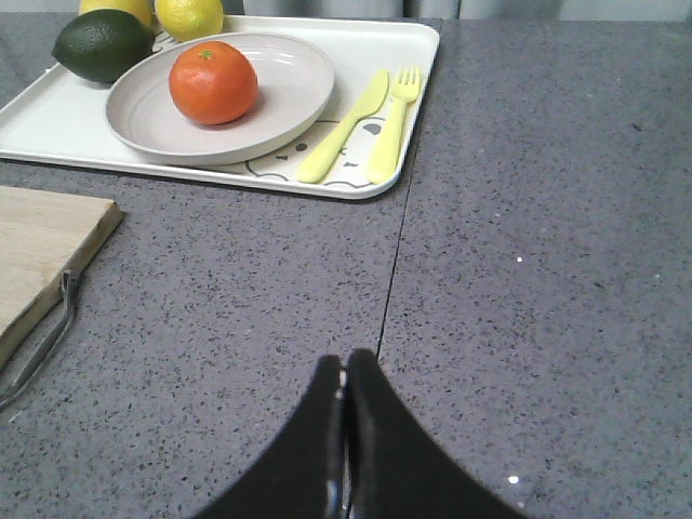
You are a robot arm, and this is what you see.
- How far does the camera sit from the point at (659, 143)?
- It's 16.3 inches away.
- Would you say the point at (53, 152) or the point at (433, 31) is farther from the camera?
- My answer is the point at (433, 31).
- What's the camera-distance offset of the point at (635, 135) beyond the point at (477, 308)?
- The point at (635, 135) sits 4.0 inches further back.
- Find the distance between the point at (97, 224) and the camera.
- Around 14.7 inches.
